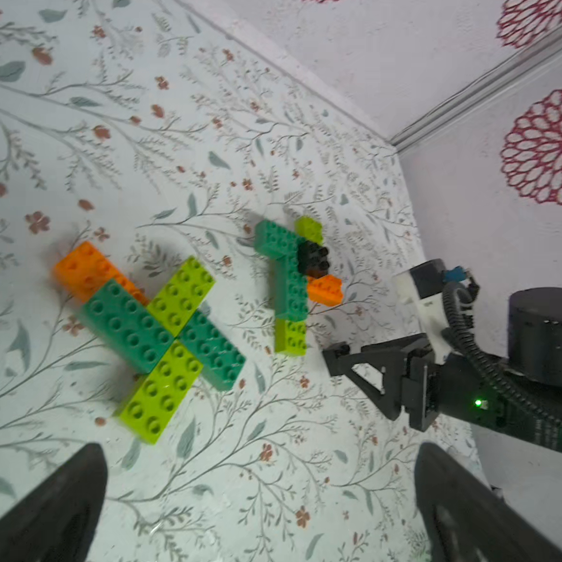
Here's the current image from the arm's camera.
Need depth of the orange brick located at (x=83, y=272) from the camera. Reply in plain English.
The camera sees the orange brick located at (x=83, y=272) at a depth of 9.5 inches.
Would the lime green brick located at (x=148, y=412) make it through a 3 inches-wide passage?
Yes.
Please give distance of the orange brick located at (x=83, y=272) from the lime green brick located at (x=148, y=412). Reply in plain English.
Measured point to point, the orange brick located at (x=83, y=272) and the lime green brick located at (x=148, y=412) are 4.2 inches apart.
